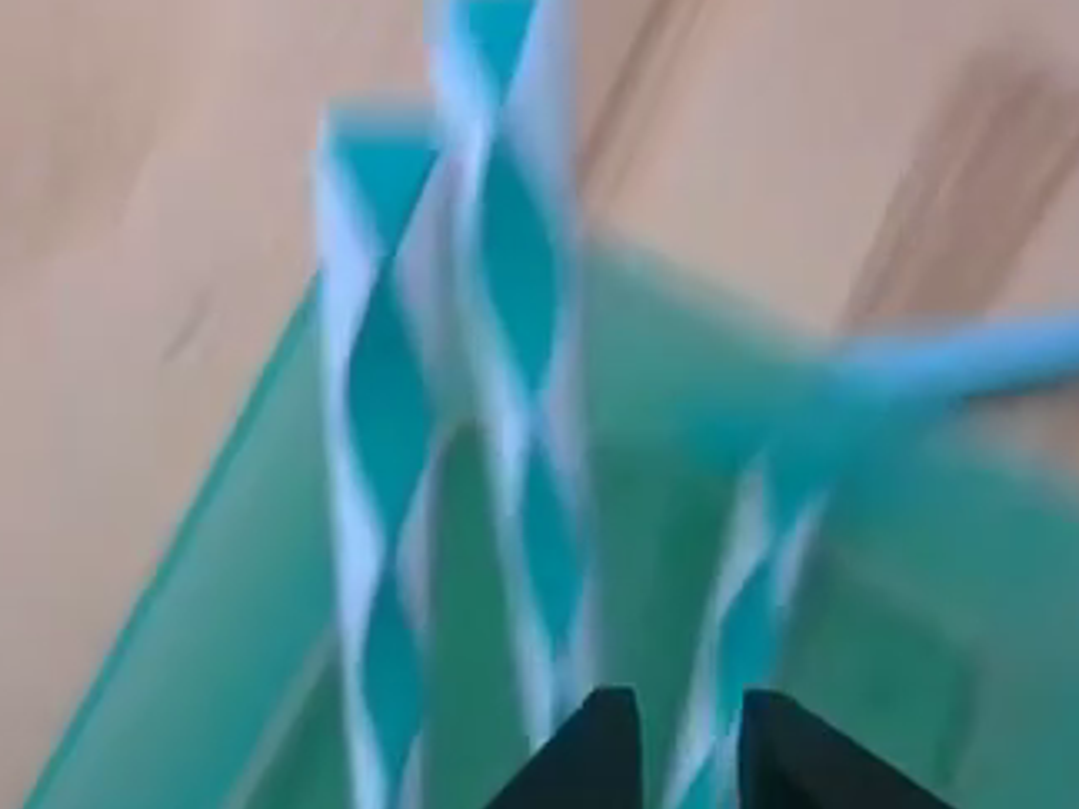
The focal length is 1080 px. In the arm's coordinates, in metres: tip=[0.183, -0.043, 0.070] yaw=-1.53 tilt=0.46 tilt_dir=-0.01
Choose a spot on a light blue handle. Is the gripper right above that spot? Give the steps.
Light blue handle: at (934, 364)
Spot straight below the gripper: (641, 707)
Gap right in the image ≈ 0.051 m
Gap up in the image ≈ 0.060 m
Image right, in the arm's axes = (cos(yaw), sin(yaw)) = (cos(-1.53), sin(-1.53)) = (0.041, -0.999)
Image up, in the arm's axes = (-sin(yaw), cos(yaw)) = (0.999, 0.041)
Move = gap right · image right + gap up · image up = 0.051 · (0.041, -0.999) + 0.060 · (0.999, 0.041) = (0.062, -0.048) m
Target = tip + move = (0.183, -0.043) + (0.062, -0.048) = (0.245, -0.091) m
Distance to move = √(0.062² + (-0.048)²) = 0.078 m
Lined up (within 0.02 m)? 0.078 ≥ 0.02, so no
